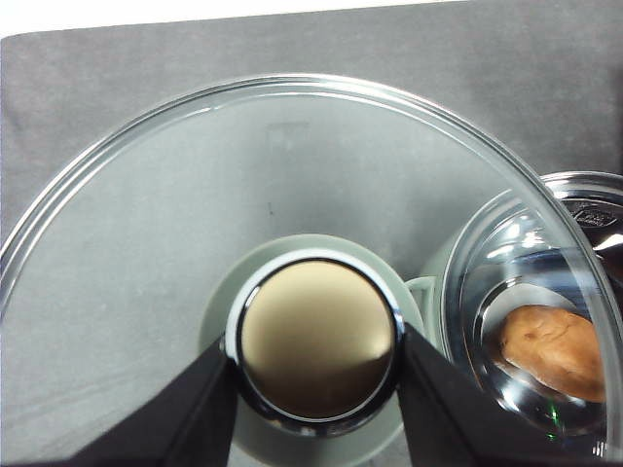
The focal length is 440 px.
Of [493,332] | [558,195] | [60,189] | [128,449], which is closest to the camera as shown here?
[128,449]

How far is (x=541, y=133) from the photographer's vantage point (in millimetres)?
524

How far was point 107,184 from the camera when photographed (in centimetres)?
49.3

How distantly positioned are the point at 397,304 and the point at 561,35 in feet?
2.062

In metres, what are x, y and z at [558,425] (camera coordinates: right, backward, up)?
(0.188, -0.357, -0.155)

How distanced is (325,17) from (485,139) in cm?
50.0

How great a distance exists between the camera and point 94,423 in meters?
0.395

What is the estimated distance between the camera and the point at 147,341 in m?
0.423

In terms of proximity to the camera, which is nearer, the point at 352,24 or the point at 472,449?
the point at 472,449

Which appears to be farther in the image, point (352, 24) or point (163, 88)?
point (352, 24)

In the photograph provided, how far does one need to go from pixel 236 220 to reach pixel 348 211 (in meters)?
0.122

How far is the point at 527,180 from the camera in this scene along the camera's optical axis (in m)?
0.172

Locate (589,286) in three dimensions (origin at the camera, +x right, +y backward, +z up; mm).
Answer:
(100, -167, -20)

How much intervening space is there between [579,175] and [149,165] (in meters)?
0.427

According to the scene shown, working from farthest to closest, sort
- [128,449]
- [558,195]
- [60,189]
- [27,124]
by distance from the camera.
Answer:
[27,124], [558,195], [60,189], [128,449]

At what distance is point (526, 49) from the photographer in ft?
1.901

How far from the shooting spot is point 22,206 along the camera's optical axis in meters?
0.481

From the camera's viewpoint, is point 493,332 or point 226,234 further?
point 226,234

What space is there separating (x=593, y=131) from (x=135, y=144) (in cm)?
53.8

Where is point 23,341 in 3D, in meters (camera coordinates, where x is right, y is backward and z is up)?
(-0.285, -0.422, -0.104)

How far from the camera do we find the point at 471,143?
0.577 ft

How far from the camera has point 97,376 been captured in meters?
0.410

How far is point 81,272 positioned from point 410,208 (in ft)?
1.145
